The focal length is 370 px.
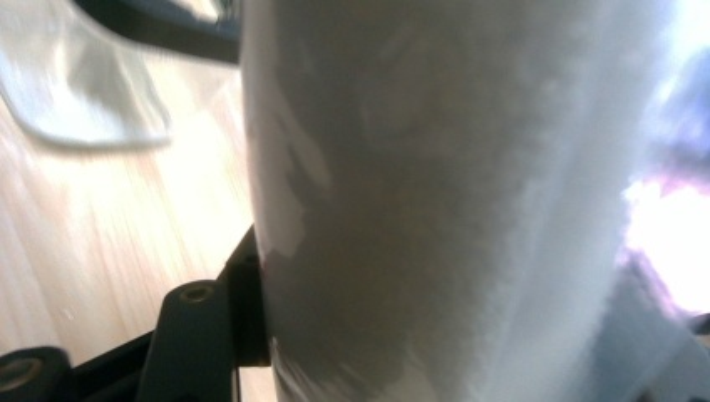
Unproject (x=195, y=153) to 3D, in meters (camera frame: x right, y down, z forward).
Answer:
(-0.090, -0.027, 0.205)

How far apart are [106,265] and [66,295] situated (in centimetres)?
1.7

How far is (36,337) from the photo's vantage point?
12.2 cm

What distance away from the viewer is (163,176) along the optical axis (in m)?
0.183

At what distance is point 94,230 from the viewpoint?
149 mm

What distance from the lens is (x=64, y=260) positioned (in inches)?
5.39

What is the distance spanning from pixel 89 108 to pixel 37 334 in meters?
0.103

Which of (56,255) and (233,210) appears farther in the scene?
(233,210)

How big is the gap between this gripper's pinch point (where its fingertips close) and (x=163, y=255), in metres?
0.112

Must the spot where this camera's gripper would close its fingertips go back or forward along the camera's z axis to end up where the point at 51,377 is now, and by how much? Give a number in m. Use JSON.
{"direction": "back", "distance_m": 0.061}

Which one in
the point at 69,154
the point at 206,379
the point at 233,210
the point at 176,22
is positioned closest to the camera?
the point at 206,379

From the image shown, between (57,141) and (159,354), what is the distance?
0.147 meters

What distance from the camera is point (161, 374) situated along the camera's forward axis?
0.165ft

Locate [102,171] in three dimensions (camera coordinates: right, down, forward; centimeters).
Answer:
(-11.3, -1.3, 16.2)

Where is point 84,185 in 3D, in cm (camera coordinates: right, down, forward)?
(-11.5, -0.7, 15.4)

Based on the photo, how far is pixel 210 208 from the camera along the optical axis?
0.643ft

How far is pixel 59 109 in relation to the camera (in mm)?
160

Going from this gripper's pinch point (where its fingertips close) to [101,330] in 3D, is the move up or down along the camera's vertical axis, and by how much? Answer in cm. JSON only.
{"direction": "down", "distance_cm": 4.2}

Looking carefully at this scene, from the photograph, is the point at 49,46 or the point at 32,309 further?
the point at 49,46

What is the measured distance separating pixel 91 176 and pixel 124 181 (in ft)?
0.043

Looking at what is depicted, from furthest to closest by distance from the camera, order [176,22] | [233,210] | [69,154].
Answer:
[233,210], [69,154], [176,22]

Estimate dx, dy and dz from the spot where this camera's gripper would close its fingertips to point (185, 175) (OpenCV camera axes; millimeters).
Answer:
(-99, -20, 81)

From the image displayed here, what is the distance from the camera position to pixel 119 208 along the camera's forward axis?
160mm

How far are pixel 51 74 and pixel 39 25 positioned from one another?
2.8cm

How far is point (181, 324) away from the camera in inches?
2.40

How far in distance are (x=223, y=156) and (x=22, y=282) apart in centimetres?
11.5

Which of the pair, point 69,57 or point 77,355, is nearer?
point 77,355
